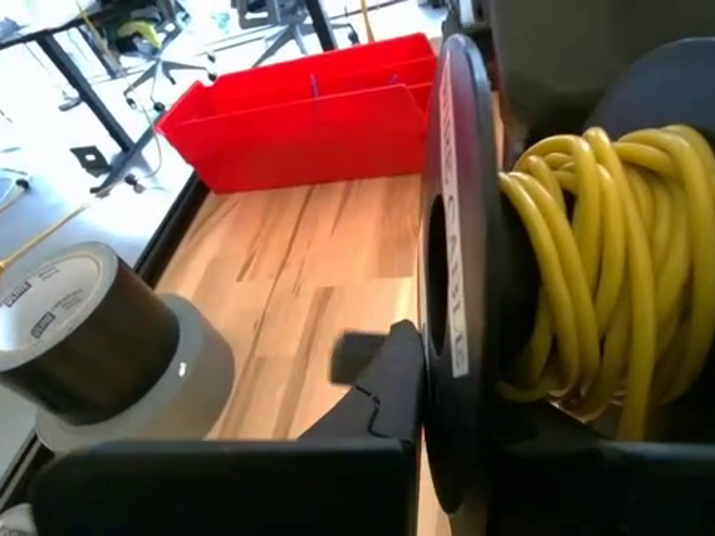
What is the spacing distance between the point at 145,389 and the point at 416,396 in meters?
0.313

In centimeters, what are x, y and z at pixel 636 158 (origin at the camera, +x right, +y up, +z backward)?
(4.9, 1.9, -8.3)

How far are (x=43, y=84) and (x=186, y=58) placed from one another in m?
0.994

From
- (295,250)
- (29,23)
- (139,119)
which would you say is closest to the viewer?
(295,250)

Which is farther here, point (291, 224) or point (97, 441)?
point (291, 224)

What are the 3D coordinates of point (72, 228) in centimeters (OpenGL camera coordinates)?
(-146.5, 20.2, -251.1)

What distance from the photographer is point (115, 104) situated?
10.675 ft

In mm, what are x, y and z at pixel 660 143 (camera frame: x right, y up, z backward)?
(54, 22, -83)

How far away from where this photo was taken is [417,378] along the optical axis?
0.077m

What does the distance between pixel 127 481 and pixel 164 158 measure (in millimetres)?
3031

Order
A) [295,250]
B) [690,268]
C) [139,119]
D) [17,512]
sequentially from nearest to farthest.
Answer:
[690,268], [17,512], [295,250], [139,119]

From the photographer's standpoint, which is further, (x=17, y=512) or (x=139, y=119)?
(x=139, y=119)

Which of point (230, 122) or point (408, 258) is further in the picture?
point (230, 122)

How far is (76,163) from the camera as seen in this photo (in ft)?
10.363

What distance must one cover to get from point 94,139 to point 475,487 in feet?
11.790

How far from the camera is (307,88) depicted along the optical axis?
0.550 meters

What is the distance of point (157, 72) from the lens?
334.3cm

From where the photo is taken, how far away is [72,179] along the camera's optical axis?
2.979 metres

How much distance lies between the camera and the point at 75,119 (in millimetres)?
3410

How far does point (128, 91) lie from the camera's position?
325.5cm

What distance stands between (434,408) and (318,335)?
309mm

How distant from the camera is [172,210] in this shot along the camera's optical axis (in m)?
0.569

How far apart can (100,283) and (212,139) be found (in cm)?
25.6
